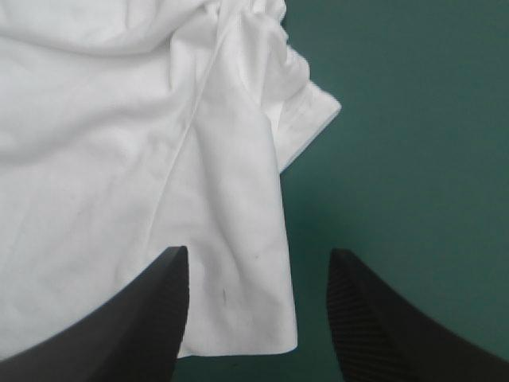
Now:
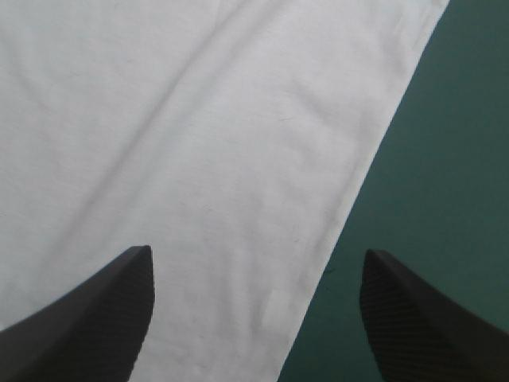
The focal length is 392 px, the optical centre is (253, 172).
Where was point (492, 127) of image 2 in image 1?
[413, 196]
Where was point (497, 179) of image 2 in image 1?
[423, 244]
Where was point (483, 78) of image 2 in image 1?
[400, 151]
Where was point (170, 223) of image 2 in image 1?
hidden
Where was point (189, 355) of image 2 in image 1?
out of view
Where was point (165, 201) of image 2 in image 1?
hidden
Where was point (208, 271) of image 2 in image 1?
hidden
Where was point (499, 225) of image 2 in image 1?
[429, 288]
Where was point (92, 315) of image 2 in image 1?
on the gripper
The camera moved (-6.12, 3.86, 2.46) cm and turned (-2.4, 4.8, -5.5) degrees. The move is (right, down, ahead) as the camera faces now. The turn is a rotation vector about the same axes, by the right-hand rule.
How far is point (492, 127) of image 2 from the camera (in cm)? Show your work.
Same point in image 1: (413, 196)
Lens distortion: small
Without the rotation = (413, 196) rotated by (2.4, -4.8, 5.5) degrees = (373, 192)
Shift in x = 373 - 492 = -119 px
Pixels from centre = 373 - 253 = 120 px
Depth = (focal length * move right - pixels from centre * move ahead) / shift = (392 * (-6.12) - 120 * 2.46) / (-119) = (-2399.04 - 295.2) / (-119) = -2694.24 / (-119) = 22.6 cm
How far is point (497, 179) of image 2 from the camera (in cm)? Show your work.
Same point in image 1: (423, 244)
Lens distortion: small
Without the rotation = (423, 244) rotated by (2.4, -4.8, 5.5) degrees = (378, 239)
Shift in x = 378 - 497 = -119 px
Pixels from centre = 378 - 253 = 125 px
Depth = (focal length * move right - pixels from centre * move ahead) / shift = (392 * (-6.12) - 125 * 2.46) / (-119) = (-2399.04 - 307.5) / (-119) = -2706.54 / (-119) = 22.7 cm
